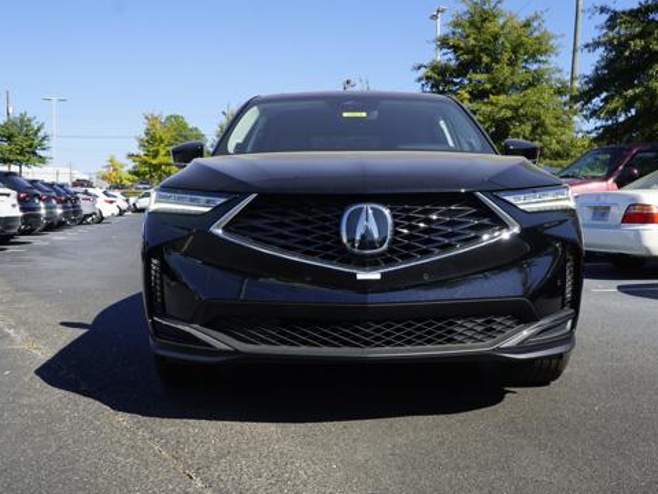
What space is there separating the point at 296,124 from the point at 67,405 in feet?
6.90

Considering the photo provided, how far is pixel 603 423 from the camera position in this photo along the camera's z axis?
3.33 meters

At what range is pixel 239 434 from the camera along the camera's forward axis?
321cm

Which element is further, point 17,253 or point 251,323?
point 17,253

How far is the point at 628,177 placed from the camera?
11853 millimetres

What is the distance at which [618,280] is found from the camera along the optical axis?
8.76 metres

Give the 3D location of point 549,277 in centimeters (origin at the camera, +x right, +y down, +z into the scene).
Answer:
(93, 13, 315)

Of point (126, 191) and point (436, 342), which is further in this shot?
point (126, 191)

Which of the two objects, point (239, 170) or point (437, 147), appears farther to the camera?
point (437, 147)

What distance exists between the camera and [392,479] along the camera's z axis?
2.72 metres

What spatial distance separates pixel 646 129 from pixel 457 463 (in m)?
16.4

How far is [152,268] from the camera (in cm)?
329

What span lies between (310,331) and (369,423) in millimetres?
583

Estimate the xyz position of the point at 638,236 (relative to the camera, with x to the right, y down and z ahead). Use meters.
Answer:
(3.50, -0.12, 8.41)

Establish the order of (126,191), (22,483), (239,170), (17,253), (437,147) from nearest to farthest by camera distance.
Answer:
(22,483), (239,170), (437,147), (17,253), (126,191)

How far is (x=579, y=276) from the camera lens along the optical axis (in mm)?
3300

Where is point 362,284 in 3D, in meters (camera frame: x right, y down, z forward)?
(0.13, 0.15, 2.96)

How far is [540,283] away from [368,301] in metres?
0.76

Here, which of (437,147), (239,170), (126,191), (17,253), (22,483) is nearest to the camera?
(22,483)

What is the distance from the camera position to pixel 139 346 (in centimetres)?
490

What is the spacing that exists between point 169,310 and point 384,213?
1.01m

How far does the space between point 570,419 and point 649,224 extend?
5691 mm

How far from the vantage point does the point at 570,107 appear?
24.4m
